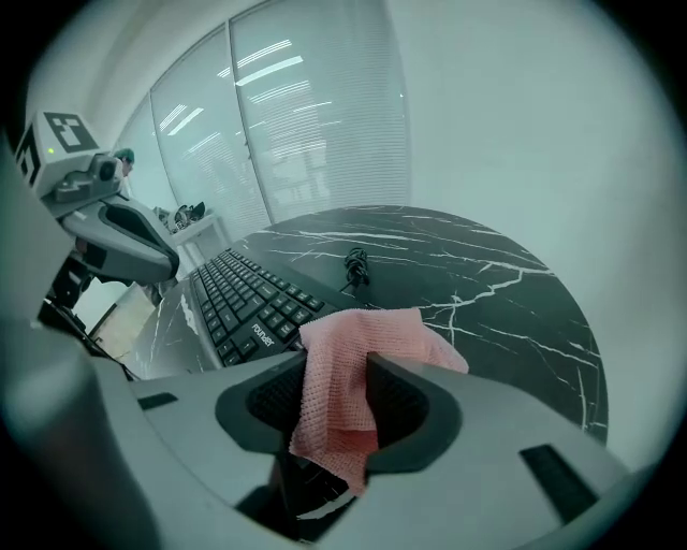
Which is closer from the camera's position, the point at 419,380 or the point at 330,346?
the point at 419,380

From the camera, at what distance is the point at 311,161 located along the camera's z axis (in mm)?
955

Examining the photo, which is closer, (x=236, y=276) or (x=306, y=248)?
(x=236, y=276)

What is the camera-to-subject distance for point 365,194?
41.67 inches

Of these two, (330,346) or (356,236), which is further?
(356,236)

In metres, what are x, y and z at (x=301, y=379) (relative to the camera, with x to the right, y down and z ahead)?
(-0.027, 0.068, 0.091)

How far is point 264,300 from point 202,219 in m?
1.47

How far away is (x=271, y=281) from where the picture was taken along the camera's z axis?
208mm

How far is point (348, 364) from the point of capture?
106 mm

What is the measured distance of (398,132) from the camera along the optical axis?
0.79 metres

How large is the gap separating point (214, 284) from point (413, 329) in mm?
299

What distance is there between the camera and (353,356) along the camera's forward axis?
0.362 ft

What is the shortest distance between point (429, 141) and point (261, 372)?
111.9 centimetres

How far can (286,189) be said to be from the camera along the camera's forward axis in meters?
1.08

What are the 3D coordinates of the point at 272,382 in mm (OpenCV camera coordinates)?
(-33, 51, 63)

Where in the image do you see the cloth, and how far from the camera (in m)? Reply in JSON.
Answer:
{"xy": [348, 377], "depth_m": 0.101}

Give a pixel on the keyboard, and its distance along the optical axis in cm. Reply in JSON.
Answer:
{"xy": [242, 295], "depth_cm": 19.5}

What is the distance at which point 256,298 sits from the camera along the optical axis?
0.19m

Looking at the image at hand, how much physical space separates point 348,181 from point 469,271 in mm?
1039
